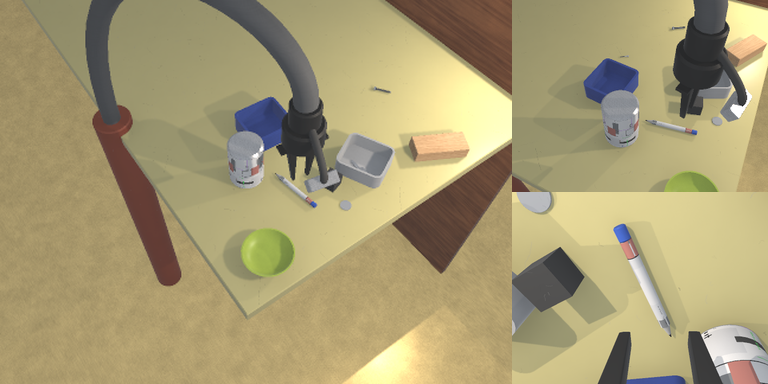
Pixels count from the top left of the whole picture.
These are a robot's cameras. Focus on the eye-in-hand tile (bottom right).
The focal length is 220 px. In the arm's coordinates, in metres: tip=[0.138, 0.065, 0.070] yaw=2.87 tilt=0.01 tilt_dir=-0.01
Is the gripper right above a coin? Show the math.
Coin: pixel (535, 200)
Spot straight below the gripper: (659, 255)
Error right in the image ~ -0.090 m
Error up in the image ~ 0.043 m
Image right, in the arm's axes = (cos(yaw), sin(yaw)) = (cos(2.87), sin(2.87)) = (-0.963, 0.268)
Image up, in the arm's axes = (-sin(yaw), cos(yaw)) = (-0.268, -0.963)
Move = error right * image right + error up * image up = -0.090 * (-0.963, 0.268) + 0.043 * (-0.268, -0.963) = (0.075, -0.066) m
Goal = tip + move = (0.138, 0.065) + (0.075, -0.066) = (0.213, -0.001) m
Distance to move = sqrt(0.075**2 + (-0.066)**2) = 0.100 m
Lined up (within 0.02 m)? 0.100 >= 0.02, so no
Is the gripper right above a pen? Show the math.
Pen: pixel (642, 276)
Spot straight below the gripper: (659, 255)
Error right in the image ~ -0.015 m
Error up in the image ~ -0.014 m
Image right, in the arm's axes = (cos(yaw), sin(yaw)) = (cos(2.87), sin(2.87)) = (-0.963, 0.268)
Image up, in the arm's axes = (-sin(yaw), cos(yaw)) = (-0.268, -0.963)
Move = error right * image right + error up * image up = -0.015 * (-0.963, 0.268) + (-0.014) * (-0.268, -0.963) = (0.018, 0.009) m
Goal = tip + move = (0.138, 0.065) + (0.018, 0.009) = (0.156, 0.074) m
Distance to move = sqrt(0.018**2 + 0.009**2) = 0.02012 m
Lined up (within 0.02 m)? 0.02012 >= 0.02, so no
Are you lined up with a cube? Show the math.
Cube: pixel (549, 280)
Spot straight below the gripper: (659, 255)
Error right in the image ~ -0.079 m
Error up in the image ~ -0.006 m
Image right, in the arm's axes = (cos(yaw), sin(yaw)) = (cos(2.87), sin(2.87)) = (-0.963, 0.268)
Image up, in the arm's axes = (-sin(yaw), cos(yaw)) = (-0.268, -0.963)
Move = error right * image right + error up * image up = -0.079 * (-0.963, 0.268) + (-0.006) * (-0.268, -0.963) = (0.078, -0.015) m
Goal = tip + move = (0.138, 0.065) + (0.078, -0.015) = (0.216, 0.050) m
Distance to move = sqrt(0.078**2 + (-0.015)**2) = 0.079 m
Lined up (within 0.02 m)? 0.079 >= 0.02, so no
